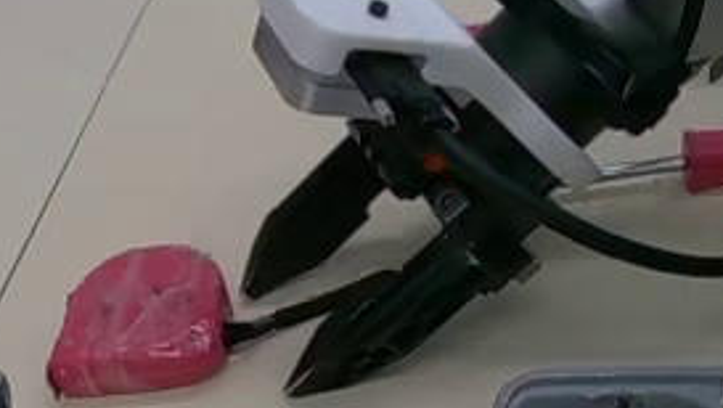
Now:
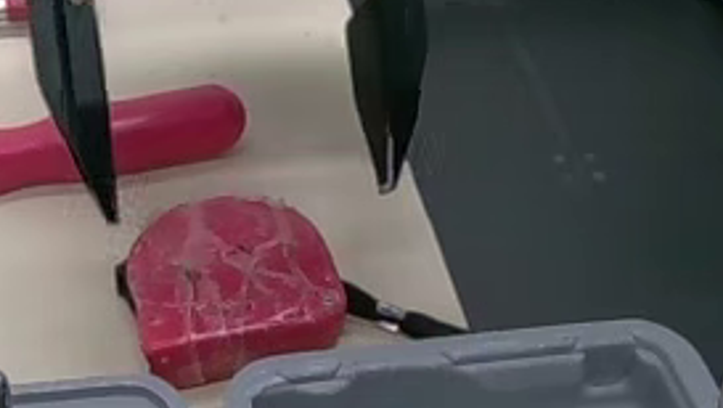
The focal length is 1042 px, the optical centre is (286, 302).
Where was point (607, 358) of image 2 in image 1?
out of view
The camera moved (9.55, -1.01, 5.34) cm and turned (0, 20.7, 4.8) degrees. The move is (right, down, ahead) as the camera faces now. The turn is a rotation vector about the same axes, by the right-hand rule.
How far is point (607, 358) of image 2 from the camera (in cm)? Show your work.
Same point in image 1: out of view, so can't triangulate
Depth by eye ≈ 25.4 cm
